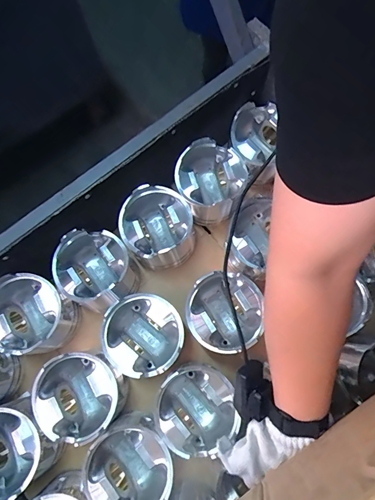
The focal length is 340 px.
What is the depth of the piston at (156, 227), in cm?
55.2
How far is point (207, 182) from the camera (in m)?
0.53
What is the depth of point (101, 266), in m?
0.49
